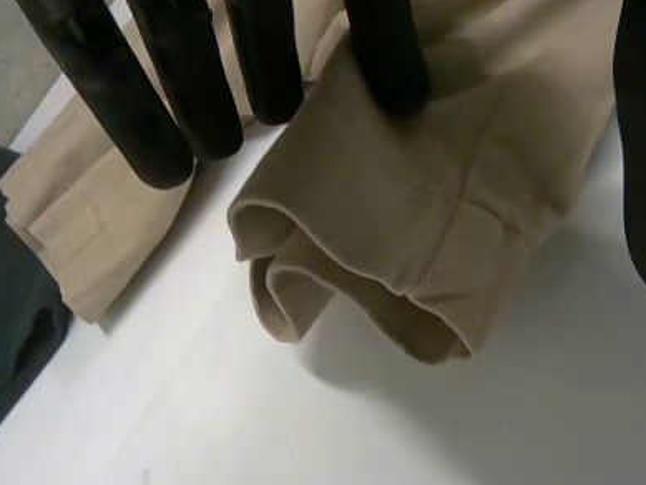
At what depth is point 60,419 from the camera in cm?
29.7

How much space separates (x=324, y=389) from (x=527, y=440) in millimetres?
71

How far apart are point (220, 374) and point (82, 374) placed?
0.312ft

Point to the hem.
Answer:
(382,279)

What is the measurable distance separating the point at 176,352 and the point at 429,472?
0.417ft

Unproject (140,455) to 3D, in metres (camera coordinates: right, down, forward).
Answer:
(-0.069, 0.081, 0.248)

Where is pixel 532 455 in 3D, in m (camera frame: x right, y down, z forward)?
(0.053, 0.054, 0.159)

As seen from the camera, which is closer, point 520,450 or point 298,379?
point 520,450

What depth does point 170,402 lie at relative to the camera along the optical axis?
25.2 cm

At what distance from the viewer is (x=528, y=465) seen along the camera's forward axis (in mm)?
158

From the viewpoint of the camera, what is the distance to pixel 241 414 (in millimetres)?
226

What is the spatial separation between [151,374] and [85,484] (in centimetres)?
5.0

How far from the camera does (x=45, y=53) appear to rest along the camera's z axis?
0.710m

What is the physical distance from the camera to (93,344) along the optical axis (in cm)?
31.0

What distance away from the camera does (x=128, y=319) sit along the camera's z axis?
0.303 m

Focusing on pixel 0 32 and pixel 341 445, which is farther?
pixel 0 32

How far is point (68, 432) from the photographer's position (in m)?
0.288

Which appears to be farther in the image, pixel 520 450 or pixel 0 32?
pixel 0 32
